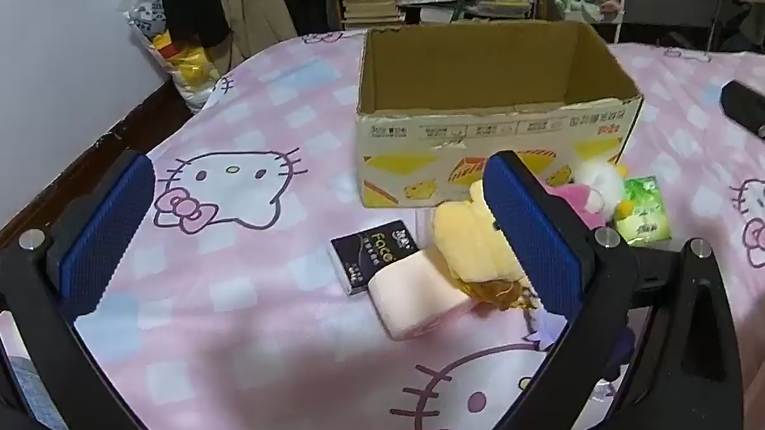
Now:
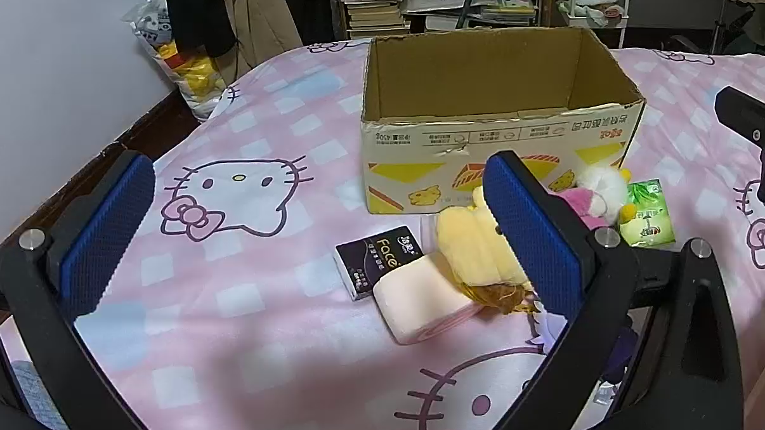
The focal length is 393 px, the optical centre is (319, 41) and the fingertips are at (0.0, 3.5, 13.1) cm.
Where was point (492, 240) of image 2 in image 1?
[489, 235]
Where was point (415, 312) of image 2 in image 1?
[410, 308]
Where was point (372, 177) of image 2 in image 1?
[367, 170]
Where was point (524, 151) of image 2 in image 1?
[521, 146]
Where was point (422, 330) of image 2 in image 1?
[417, 325]
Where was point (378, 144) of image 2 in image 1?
[373, 137]
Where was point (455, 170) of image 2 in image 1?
[452, 163]
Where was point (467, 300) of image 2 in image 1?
[463, 296]
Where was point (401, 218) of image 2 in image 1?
[396, 212]
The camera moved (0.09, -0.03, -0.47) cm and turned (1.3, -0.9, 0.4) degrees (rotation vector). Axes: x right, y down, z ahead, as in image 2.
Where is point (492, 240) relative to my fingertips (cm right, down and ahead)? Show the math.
Same point in image 1: (489, 235)
Lens distortion: too large to triangulate
Depth ~ 19.6 cm
Right of the camera ~ 10.3 cm
Down from the camera ~ 11.9 cm
Offset = (right, down, depth) - fingertips = (10.3, 11.9, 19.6) - (0.0, 3.5, 13.1) = (10.3, 8.4, 6.5) cm
Between the fingers? no
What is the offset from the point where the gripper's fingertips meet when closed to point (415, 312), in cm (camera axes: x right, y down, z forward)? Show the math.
Same point in image 1: (410, 308)
Lens distortion: too large to triangulate
Depth ~ 20.3 cm
Right of the camera ~ 6.2 cm
Down from the camera ~ 17.5 cm
Offset = (right, down, depth) - fingertips = (6.2, 17.5, 20.3) - (0.0, 3.5, 13.1) = (6.2, 14.0, 7.2) cm
Between the fingers? no
